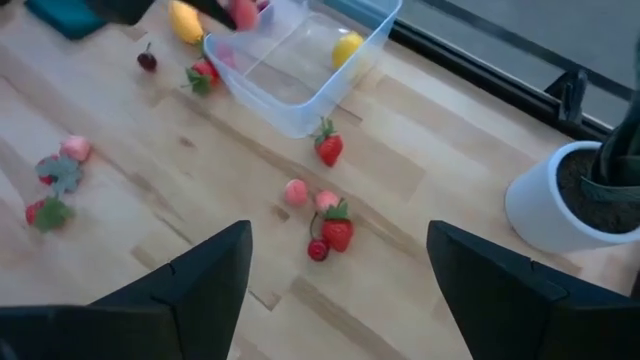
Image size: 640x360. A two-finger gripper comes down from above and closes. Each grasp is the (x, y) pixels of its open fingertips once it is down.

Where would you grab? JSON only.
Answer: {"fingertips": [[140, 73], [160, 59]]}

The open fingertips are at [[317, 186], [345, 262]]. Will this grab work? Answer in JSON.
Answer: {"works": true}

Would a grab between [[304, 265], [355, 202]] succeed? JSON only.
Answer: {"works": true}

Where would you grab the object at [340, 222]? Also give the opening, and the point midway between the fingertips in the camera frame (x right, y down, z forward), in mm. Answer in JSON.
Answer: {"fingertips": [[309, 224], [362, 232]], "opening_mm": 55, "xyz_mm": [16, 50, 338]}

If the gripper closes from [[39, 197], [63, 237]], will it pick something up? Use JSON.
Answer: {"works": true}

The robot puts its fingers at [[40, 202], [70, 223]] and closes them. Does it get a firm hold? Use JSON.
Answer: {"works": true}

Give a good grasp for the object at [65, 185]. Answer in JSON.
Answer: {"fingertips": [[34, 162], [102, 167]]}

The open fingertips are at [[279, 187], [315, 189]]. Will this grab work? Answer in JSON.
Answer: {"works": true}

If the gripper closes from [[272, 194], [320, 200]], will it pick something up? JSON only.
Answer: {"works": false, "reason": "blocked"}

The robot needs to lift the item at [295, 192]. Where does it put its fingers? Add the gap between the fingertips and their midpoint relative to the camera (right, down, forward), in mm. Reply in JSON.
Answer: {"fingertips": [[291, 219], [301, 172]], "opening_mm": 55, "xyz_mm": [-25, 16, 353]}

